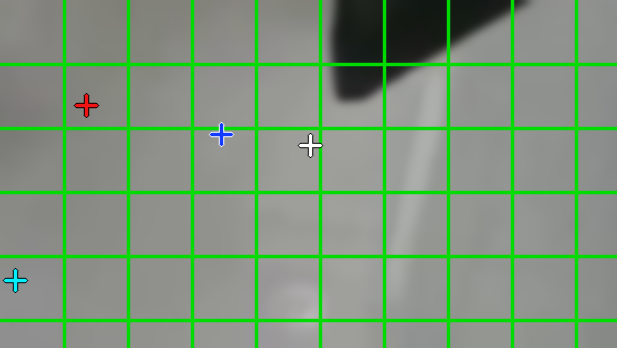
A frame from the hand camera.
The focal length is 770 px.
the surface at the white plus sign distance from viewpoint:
224 mm
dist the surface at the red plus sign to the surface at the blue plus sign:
41 mm
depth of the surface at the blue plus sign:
223 mm
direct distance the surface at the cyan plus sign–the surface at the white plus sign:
104 mm
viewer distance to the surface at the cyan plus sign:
236 mm
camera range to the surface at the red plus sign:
222 mm
